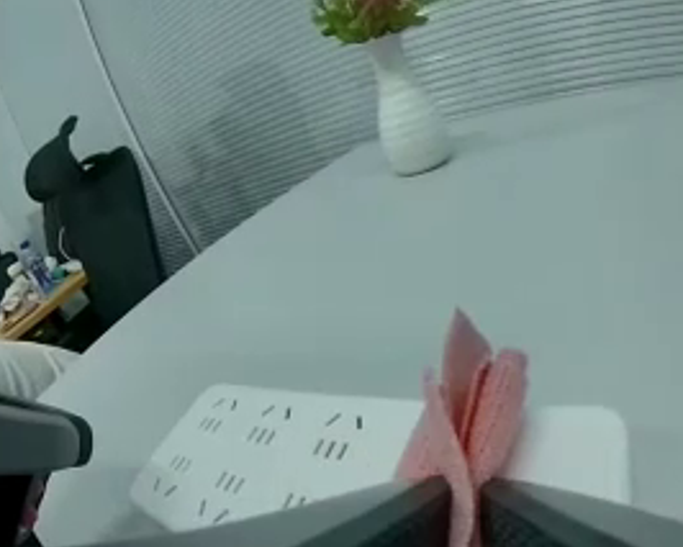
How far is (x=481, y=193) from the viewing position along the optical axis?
0.406m

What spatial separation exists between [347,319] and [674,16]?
95.2cm

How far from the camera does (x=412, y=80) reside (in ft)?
1.786

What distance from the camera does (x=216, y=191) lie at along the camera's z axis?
1595mm

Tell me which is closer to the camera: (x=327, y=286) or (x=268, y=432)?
(x=268, y=432)

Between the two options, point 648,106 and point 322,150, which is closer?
point 648,106

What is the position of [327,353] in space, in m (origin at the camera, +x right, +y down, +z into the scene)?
(-0.011, 0.055, 0.272)

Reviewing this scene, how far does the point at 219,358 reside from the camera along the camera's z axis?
33.7cm

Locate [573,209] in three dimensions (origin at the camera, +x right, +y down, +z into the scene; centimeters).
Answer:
(19.5, -5.9, 29.0)

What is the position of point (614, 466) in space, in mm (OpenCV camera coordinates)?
(81, 61, 91)

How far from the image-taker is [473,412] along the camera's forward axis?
0.096 metres

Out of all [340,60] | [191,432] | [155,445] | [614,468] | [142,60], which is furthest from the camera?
[142,60]

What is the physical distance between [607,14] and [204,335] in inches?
38.42

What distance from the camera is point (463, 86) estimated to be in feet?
2.921

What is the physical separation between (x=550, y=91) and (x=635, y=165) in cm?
60.0

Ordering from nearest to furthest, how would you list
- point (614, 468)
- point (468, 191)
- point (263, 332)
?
point (614, 468)
point (263, 332)
point (468, 191)

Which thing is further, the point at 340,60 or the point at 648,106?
the point at 340,60

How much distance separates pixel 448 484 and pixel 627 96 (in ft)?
2.663

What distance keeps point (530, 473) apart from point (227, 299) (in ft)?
1.301

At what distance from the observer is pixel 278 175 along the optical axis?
1389mm

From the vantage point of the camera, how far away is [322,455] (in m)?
0.157

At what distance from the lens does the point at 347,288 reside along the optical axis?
340 mm

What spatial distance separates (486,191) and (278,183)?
109.2 centimetres
